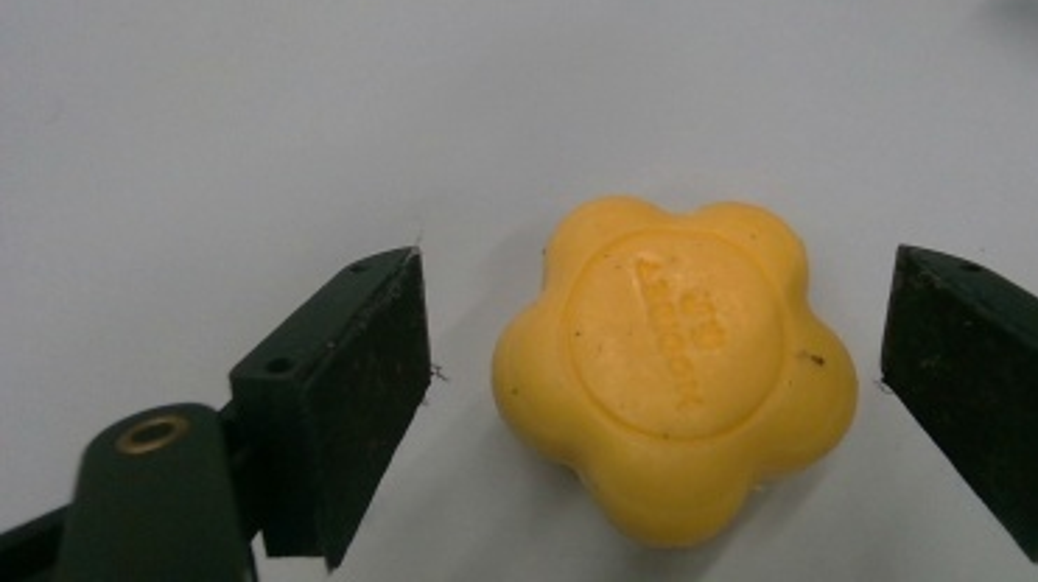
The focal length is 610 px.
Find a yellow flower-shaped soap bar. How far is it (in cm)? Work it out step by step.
Position in the image: (678, 381)
Endpoints: (553, 232), (791, 469)
Size in pixels = √((791 - 553)² + (469 - 232)²) = 336 px
Actual size ≈ 6.0 cm
Distance = focal length · actual size / size in pixels = 610 · 6.0 / 336 = 10.9 cm
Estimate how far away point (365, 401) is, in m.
0.077
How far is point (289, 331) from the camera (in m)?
0.073
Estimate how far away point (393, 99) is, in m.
0.174
